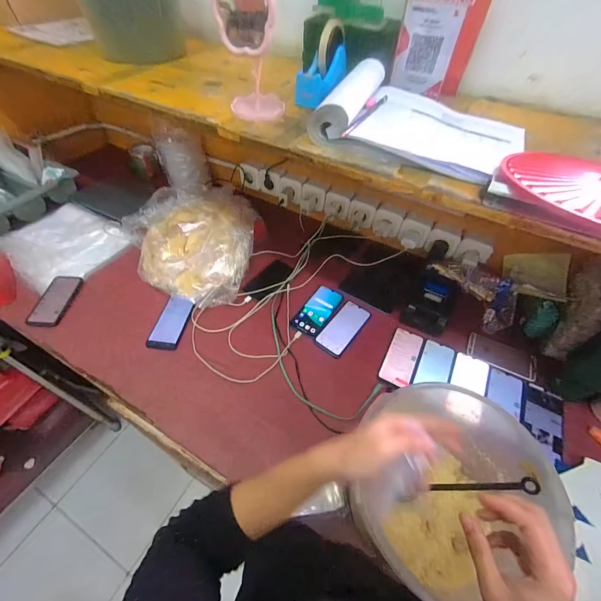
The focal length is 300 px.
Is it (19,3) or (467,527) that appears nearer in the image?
(467,527)

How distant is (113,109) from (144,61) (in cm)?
66.5

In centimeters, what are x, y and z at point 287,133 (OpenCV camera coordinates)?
(-2.3, -29.6, 52.4)

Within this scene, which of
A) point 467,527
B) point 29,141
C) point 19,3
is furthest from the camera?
point 29,141

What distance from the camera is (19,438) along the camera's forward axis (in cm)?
117.3

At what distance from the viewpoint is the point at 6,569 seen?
1.057 meters

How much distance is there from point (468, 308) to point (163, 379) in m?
0.752

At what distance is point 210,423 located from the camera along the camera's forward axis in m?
0.631

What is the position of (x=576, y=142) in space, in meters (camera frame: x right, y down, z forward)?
(0.503, -0.288, 0.538)

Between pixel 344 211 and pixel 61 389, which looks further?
pixel 61 389

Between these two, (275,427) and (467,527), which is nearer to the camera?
(467,527)

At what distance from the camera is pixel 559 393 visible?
0.676 m

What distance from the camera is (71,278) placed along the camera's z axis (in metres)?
0.829

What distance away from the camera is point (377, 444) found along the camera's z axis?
27.6 cm

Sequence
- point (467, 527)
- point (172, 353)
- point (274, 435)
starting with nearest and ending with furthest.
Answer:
1. point (467, 527)
2. point (274, 435)
3. point (172, 353)

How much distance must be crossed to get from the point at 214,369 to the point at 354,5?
2.641 ft

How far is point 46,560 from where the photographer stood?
111.0 centimetres

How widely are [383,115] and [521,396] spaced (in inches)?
26.07

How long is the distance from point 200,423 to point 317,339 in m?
0.323

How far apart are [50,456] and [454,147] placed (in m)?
1.771

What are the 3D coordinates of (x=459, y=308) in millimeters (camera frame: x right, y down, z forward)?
(404, 20, 752)

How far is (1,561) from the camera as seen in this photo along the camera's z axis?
1.060m

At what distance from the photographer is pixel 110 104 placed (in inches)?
47.96
